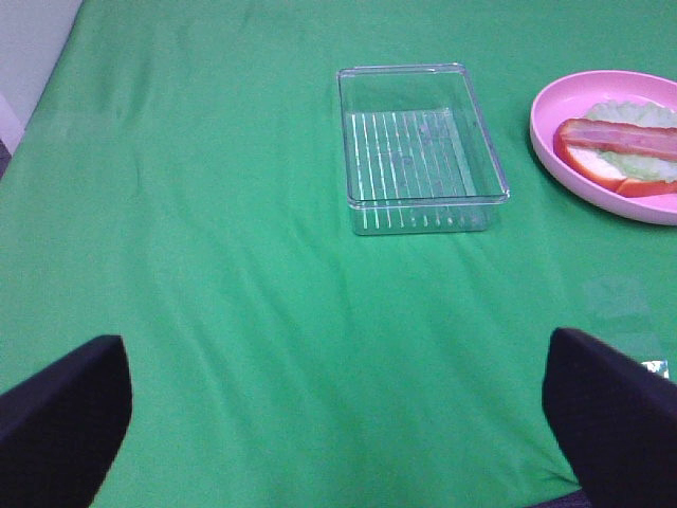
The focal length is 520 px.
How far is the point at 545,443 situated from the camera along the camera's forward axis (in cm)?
34.9

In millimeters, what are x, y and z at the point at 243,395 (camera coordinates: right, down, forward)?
(-65, 116, 369)

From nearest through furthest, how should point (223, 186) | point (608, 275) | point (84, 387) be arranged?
point (84, 387) < point (608, 275) < point (223, 186)

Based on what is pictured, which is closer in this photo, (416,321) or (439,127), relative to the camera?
(416,321)

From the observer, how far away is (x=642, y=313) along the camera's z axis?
0.41m

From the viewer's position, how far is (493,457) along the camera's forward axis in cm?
34.3

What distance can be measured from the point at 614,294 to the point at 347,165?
0.824ft

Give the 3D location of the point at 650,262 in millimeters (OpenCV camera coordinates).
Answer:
(264, 27, 444)

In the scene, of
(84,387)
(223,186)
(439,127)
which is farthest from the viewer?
(439,127)

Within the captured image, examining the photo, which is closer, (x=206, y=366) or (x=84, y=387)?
(x=84, y=387)

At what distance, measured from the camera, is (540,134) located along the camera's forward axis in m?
0.52

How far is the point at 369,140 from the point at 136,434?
0.34 metres

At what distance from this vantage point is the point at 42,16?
0.60 metres

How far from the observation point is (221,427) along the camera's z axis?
355mm

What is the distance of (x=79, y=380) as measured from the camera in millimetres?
98

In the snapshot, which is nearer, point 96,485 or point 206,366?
point 96,485

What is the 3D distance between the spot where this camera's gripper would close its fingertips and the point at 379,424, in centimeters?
25.8

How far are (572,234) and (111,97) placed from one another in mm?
498

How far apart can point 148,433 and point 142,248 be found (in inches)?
6.36

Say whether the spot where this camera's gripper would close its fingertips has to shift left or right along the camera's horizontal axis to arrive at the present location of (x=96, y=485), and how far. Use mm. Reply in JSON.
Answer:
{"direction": "left", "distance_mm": 48}

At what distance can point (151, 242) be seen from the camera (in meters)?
0.46

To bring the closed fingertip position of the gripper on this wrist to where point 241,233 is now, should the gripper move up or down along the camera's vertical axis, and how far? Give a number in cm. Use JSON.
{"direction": "up", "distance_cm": 3.0}

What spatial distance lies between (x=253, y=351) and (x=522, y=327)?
206mm

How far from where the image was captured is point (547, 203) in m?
0.49

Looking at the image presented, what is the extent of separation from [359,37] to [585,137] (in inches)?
12.25

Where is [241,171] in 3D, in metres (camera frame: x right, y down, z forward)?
(-0.093, -0.058, 0.513)

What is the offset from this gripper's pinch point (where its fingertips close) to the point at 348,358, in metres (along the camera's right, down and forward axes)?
(0.009, 0.063, 0.266)
